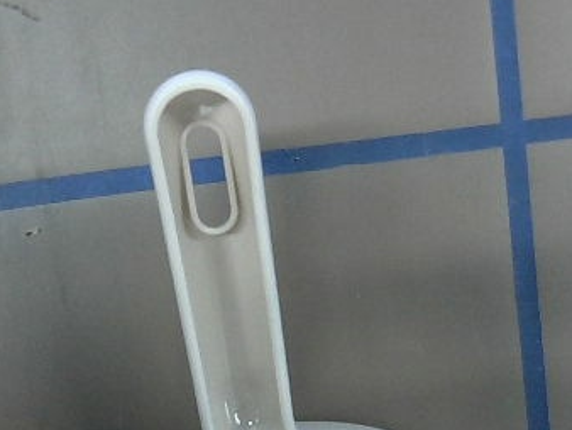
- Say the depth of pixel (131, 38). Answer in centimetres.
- about 30.5 centimetres
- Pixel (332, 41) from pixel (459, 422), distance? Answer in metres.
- about 0.163 metres
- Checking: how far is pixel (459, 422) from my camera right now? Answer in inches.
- about 12.5 inches
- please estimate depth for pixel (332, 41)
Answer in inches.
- about 12.2 inches
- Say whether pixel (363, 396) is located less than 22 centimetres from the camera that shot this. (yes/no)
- no
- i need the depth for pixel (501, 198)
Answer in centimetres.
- about 31.7 centimetres
